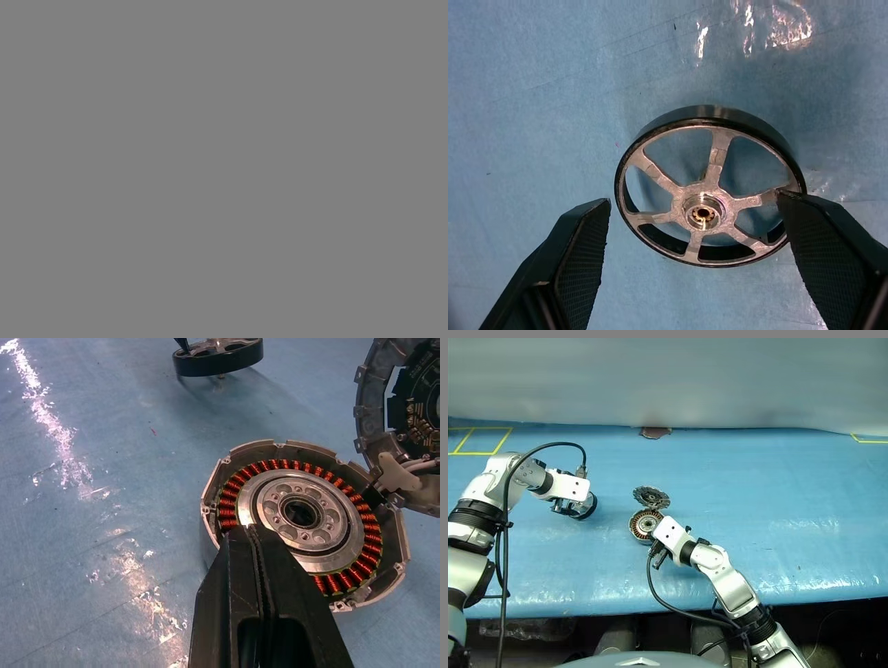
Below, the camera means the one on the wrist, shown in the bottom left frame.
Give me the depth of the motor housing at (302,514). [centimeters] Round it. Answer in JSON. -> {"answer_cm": 14}
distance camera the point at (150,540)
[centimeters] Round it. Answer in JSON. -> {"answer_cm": 15}
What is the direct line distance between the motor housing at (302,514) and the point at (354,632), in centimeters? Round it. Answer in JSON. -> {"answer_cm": 6}
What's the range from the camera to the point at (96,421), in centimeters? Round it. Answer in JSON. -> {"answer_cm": 21}
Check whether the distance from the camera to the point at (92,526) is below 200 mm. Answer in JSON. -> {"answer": true}
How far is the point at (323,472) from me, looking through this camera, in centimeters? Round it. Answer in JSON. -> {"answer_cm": 16}
